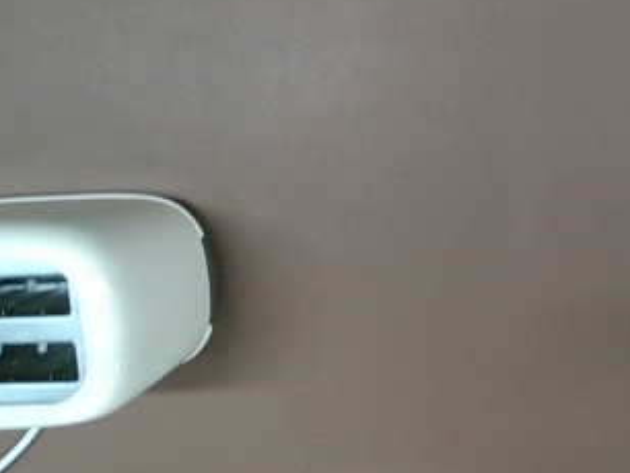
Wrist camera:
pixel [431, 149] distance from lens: 599 mm
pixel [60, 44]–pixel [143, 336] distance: 259 mm
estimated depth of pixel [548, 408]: 606 mm
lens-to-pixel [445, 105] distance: 593 mm
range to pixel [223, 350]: 658 mm
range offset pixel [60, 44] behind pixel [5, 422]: 119 mm
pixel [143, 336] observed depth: 528 mm
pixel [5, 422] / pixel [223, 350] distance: 175 mm
